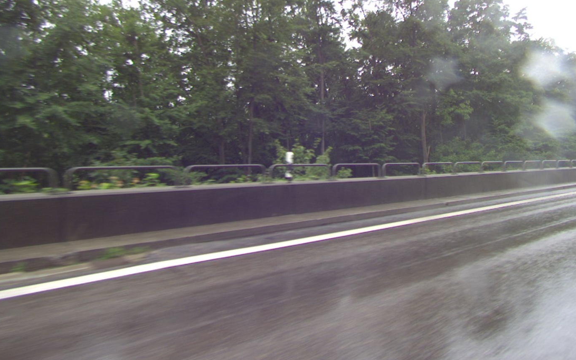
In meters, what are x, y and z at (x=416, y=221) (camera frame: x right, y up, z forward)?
(2.84, -0.88, 9.17)

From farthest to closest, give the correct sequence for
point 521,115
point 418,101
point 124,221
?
1. point 521,115
2. point 418,101
3. point 124,221

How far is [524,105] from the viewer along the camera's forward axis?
36.2 metres

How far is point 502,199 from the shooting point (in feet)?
44.8

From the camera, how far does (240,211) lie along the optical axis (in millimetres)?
8549

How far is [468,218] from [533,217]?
1563mm

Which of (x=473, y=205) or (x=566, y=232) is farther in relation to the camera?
(x=473, y=205)

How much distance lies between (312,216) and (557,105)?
4973 centimetres

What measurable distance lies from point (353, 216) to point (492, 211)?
427cm

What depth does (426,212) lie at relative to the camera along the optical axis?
10.8 meters

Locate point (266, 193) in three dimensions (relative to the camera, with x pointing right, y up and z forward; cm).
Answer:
(-45, -27, 893)

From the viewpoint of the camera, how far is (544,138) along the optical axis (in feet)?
116

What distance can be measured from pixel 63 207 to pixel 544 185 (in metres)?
18.3

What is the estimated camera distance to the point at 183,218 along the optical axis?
777 centimetres

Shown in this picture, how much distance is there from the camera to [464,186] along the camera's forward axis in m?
14.3

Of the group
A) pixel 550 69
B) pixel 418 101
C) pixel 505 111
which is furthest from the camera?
pixel 550 69

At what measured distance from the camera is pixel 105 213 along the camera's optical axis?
22.5ft

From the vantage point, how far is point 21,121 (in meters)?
15.5

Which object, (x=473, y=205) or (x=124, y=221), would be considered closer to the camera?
(x=124, y=221)

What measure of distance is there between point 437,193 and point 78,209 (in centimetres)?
1041

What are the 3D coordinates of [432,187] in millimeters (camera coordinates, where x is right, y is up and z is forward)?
(4549, -242, 13047)

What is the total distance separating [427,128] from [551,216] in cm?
2880

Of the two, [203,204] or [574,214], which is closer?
[203,204]
